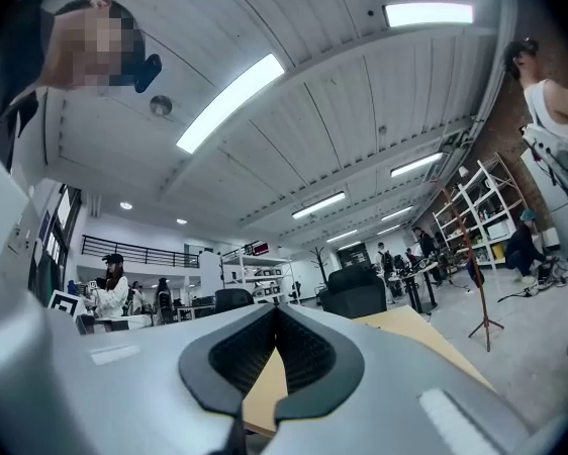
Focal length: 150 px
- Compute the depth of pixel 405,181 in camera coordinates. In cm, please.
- approx. 310.3 cm
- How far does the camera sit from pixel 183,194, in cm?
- approx. 208.6 cm
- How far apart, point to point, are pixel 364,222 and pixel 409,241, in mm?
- approx. 1683 mm
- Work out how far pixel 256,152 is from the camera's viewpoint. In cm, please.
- approx. 177.1 cm
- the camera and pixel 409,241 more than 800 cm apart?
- no
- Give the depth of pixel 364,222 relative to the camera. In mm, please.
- approx. 4195 mm
